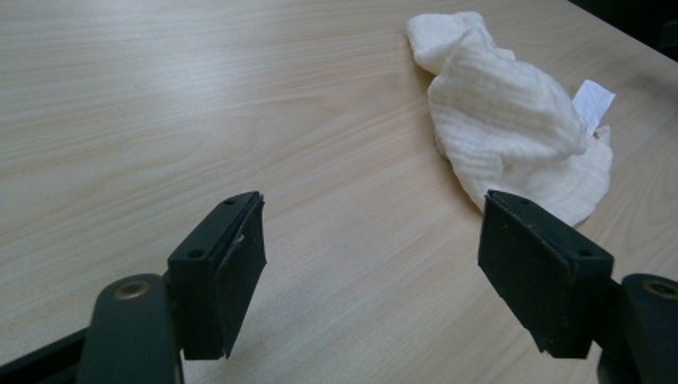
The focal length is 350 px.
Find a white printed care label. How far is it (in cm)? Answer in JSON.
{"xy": [592, 101], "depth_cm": 31.0}
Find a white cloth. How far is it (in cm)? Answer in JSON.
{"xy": [514, 141], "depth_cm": 20.7}
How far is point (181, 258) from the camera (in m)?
0.07
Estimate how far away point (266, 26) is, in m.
0.27
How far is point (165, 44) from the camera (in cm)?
22.5
